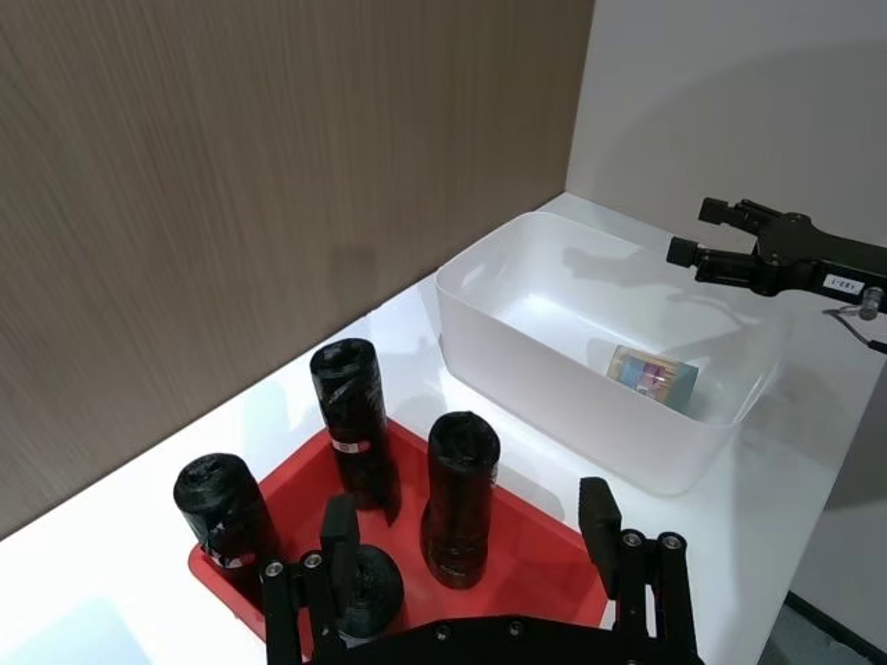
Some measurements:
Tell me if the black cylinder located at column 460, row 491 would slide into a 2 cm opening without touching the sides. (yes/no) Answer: no
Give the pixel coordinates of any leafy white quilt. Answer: not in view
